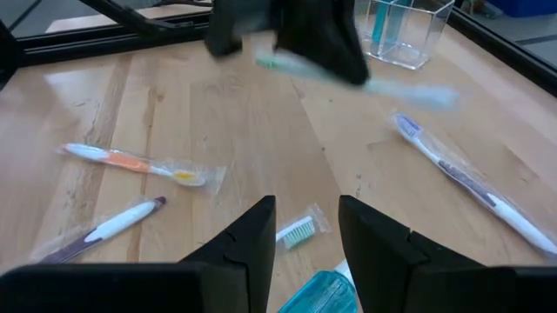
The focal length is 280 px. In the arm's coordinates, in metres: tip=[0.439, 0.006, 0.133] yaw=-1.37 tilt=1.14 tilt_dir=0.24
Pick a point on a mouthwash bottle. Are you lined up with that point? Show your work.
Mouthwash bottle: pixel (318, 296)
Going straight down, the gripper lands at: (310, 303)
Error right in the picture ≈ 0.005 m
Error up in the picture ≈ 0.004 m
Picture right, in the arm's axes = (cos(yaw), sin(yaw)) = (cos(-1.37), sin(-1.37)) = (0.199, -0.980)
Picture up, in the arm's axes = (-sin(yaw), cos(yaw)) = (0.980, 0.199)
Move = error right · picture right + error up · picture up = 0.005 · (0.199, -0.980) + 0.004 · (0.980, 0.199) = (0.005, -0.004) m
Goal = tip + move = (0.439, 0.006) + (0.005, -0.004) = (0.444, 0.002) m
Distance to move = √(0.005² + (-0.004)²) = 0.006 m
Lined up (within 0.02 m)? 0.006 < 0.02, so yes
